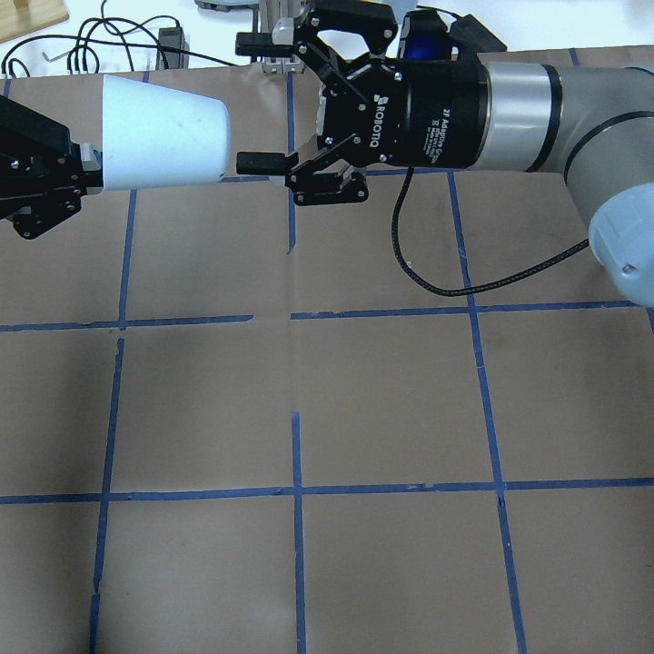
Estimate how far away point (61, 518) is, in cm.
78.8
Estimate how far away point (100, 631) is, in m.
0.73
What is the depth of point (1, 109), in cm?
40.6
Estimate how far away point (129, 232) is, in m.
0.95
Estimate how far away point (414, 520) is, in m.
0.77
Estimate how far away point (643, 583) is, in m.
0.72
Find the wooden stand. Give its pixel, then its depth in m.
(4, 20), 1.260 m
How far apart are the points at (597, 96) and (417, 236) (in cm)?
49.4
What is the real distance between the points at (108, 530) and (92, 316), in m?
0.30
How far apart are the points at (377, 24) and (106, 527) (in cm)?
63.9
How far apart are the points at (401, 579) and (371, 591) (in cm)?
3.9
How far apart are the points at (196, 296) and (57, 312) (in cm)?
20.0
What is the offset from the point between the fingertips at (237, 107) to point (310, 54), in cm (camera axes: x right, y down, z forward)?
5.1, -2.1, -4.1
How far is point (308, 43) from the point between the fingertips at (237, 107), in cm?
7.3
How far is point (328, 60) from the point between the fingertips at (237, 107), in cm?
7.6
